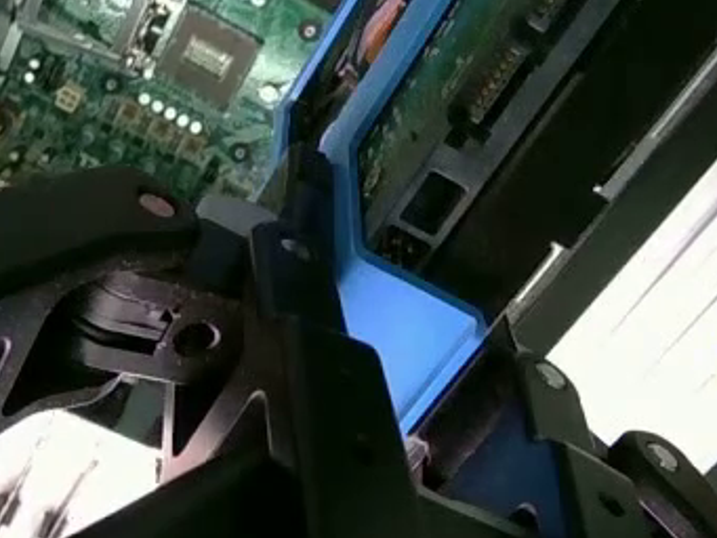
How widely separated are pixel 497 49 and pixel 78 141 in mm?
361

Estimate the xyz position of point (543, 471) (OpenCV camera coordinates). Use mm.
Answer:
(23, 26, 105)

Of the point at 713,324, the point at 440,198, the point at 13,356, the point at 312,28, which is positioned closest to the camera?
the point at 13,356

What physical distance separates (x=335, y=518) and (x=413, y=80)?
0.094m

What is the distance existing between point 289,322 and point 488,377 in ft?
0.155

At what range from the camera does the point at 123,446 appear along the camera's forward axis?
13.47 inches

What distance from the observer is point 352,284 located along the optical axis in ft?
0.418

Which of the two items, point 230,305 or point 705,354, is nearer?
point 230,305

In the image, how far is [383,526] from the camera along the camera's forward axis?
75mm

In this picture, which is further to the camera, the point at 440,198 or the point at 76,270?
the point at 440,198

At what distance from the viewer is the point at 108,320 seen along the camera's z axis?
10.5cm

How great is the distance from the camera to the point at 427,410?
136 millimetres

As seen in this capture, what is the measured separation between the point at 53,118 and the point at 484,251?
356 millimetres

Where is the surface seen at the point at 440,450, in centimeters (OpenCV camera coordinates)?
(1.3, 2.9, 13.1)

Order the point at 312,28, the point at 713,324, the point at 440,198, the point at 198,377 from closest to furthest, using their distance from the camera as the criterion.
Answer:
1. the point at 198,377
2. the point at 440,198
3. the point at 312,28
4. the point at 713,324

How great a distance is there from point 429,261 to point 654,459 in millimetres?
46

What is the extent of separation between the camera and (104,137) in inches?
17.30

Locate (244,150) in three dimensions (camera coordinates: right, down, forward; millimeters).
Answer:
(-61, -63, 447)

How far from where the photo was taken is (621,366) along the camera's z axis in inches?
21.44

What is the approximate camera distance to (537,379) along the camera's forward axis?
12.7 centimetres

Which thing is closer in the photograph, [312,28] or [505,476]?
[505,476]

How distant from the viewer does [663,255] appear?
507 mm

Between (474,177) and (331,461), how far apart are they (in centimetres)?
6.5
